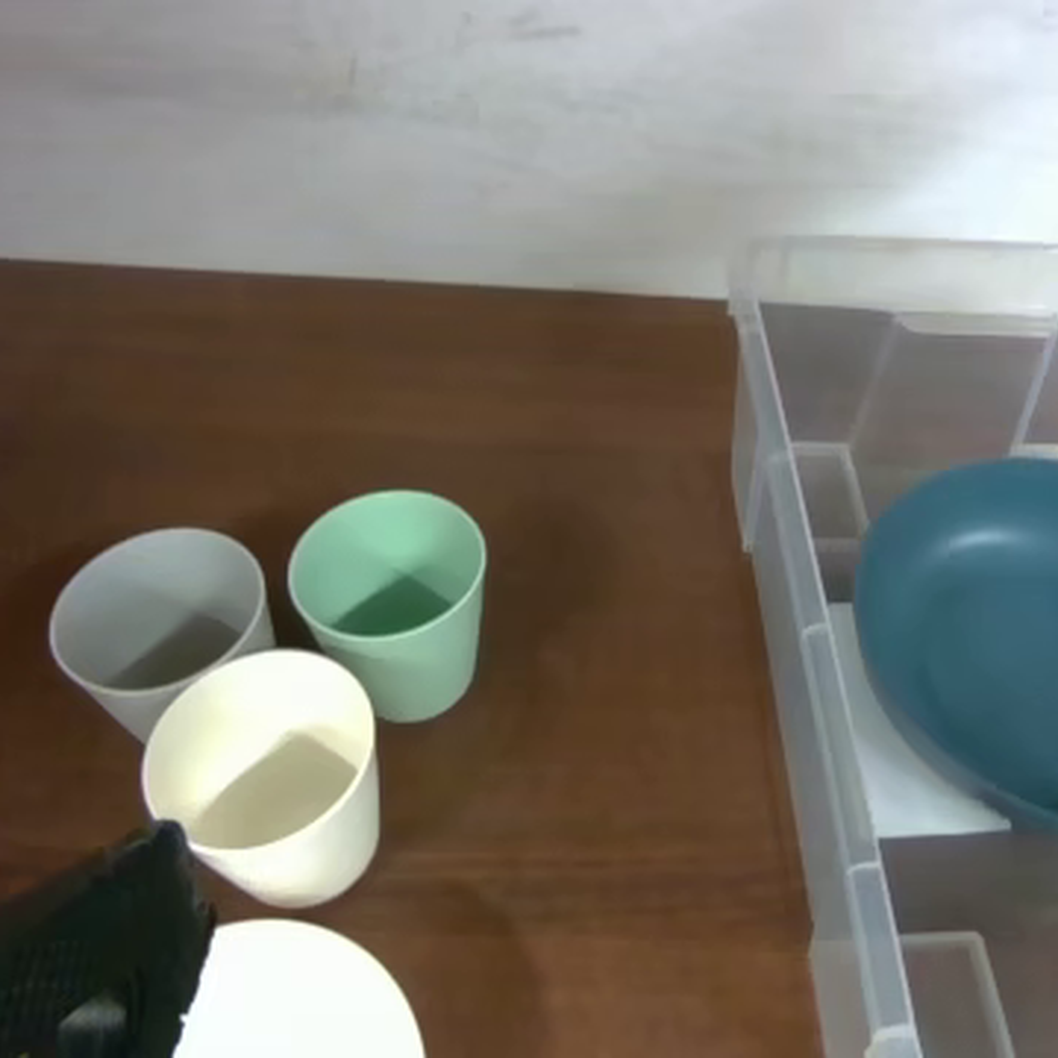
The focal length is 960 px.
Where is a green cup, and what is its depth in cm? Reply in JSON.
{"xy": [389, 553], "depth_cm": 42.2}
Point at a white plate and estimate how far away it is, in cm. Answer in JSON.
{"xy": [298, 997], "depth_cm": 32.7}
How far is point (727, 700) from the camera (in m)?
0.449
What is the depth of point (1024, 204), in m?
0.610
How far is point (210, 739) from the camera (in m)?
0.353
